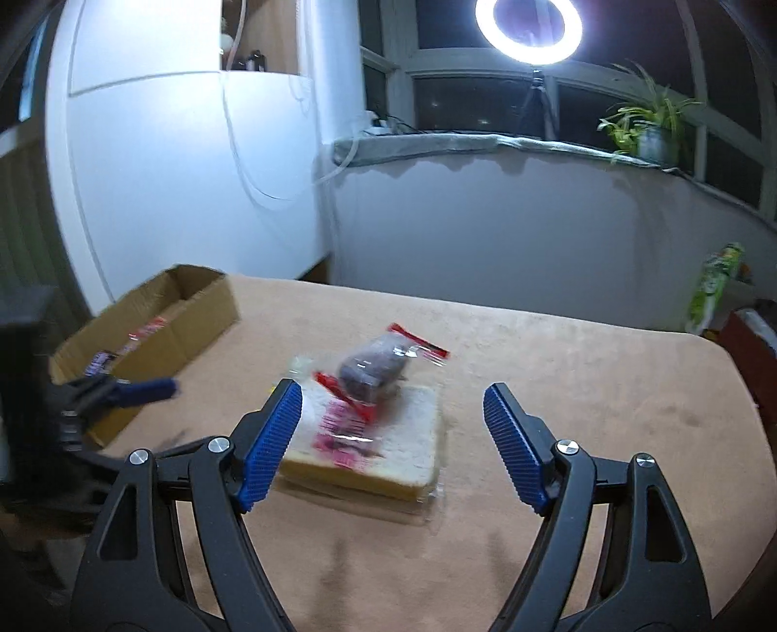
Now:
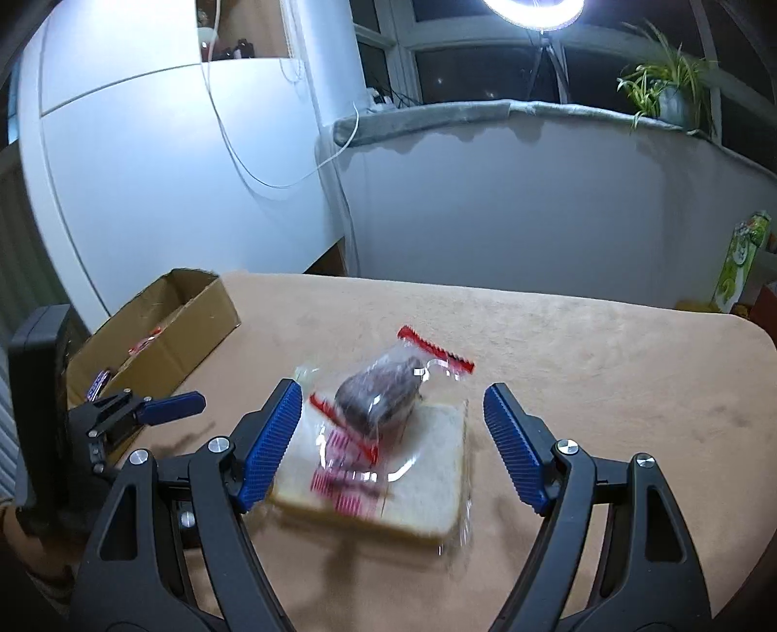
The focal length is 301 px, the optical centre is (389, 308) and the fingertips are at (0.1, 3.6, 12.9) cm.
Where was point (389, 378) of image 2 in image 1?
[382, 357]
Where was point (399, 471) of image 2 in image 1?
[386, 434]
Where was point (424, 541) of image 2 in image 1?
[406, 489]
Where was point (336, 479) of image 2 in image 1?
[334, 439]
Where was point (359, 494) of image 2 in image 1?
[353, 451]
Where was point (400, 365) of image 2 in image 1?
[391, 349]
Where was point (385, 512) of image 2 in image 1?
[374, 466]
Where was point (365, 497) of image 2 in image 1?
[358, 453]
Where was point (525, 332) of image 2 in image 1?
[493, 339]
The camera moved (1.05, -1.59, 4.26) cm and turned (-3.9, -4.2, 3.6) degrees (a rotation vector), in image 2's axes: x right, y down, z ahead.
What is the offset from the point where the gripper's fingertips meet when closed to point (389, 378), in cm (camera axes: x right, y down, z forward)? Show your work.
Same point in image 1: (382, 357)
Lens distortion: small
Corrected for the turn = (382, 357) rotated by (3.9, 4.2, -3.6) degrees = (406, 336)
Disparity in y = 336 - 378 = -42 px
Pixels from centre = 336 - 308 = 28 px
Depth = (focal length * move down - pixels from centre * move ahead) / disparity = (301 * (-1.59) - 28 * 4.26) / (-42) = (-478.59 - 119.28) / (-42) = -597.87 / (-42) = 14.2 cm
Right of the camera = (x - centre x) * depth / focal length = (389 - 389) * 14.2 / 301 = 0.0 cm
Down from the camera = (y - centre y) * depth / focal length = (378 - 308) * 14.2 / 301 = 3.3 cm
Offset = (right, down, depth) - fingertips = (0.0, 3.3, 14.2) - (0.1, 3.6, 12.9) = (-0.1, -0.3, 1.3) cm
Between the fingers? maybe
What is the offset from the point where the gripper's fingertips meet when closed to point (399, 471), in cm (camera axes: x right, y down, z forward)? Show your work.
Same point in image 1: (386, 434)
Lens distortion: too large to triangulate
Estimated depth ≈ 13.2 cm
Right of the camera ≈ 0.5 cm
Down from the camera ≈ 8.0 cm
Offset = (right, down, depth) - fingertips = (0.5, 8.0, 13.2) - (0.1, 3.6, 12.9) = (0.4, 4.4, 0.3) cm
Between the fingers? no
